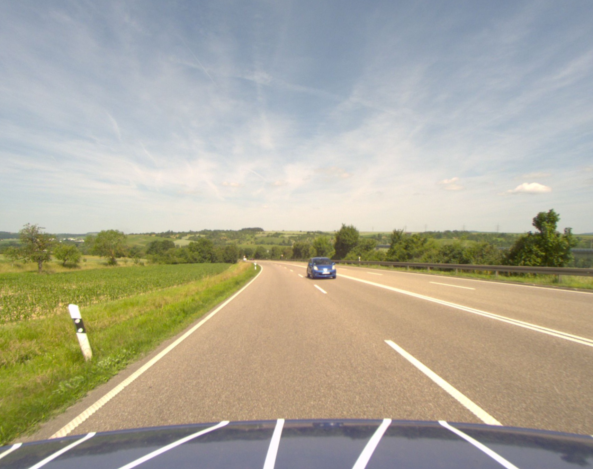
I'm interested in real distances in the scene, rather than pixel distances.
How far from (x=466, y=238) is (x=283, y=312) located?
23105 millimetres

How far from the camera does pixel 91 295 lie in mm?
15457

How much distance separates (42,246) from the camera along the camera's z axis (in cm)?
3889

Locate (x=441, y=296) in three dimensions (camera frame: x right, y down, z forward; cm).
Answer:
(565, 244, 1248)

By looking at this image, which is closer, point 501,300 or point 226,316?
point 226,316

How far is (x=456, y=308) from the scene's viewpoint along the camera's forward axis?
9579 millimetres

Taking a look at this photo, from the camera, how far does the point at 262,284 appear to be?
65.6 ft

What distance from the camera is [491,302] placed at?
34.8 feet

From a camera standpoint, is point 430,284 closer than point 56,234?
Yes

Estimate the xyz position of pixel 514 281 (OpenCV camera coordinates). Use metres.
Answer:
(11.77, 2.57, 17.54)

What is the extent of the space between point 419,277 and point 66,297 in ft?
70.7

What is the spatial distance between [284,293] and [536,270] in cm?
1208

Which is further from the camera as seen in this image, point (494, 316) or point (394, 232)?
point (394, 232)

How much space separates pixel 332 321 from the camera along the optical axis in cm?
804

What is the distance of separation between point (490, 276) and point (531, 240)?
3.48m

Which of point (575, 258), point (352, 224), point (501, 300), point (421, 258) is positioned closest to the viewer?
point (501, 300)

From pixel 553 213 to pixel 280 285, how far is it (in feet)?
51.9

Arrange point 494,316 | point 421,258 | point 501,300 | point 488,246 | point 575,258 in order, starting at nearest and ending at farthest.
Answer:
point 494,316, point 501,300, point 575,258, point 488,246, point 421,258

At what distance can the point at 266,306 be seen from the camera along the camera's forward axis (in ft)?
35.8

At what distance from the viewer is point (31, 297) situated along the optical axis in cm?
1532

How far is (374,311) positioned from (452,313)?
2079 mm

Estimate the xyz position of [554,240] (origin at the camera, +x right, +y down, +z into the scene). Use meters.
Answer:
(14.03, 0.38, 17.97)

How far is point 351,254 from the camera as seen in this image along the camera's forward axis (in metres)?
60.9
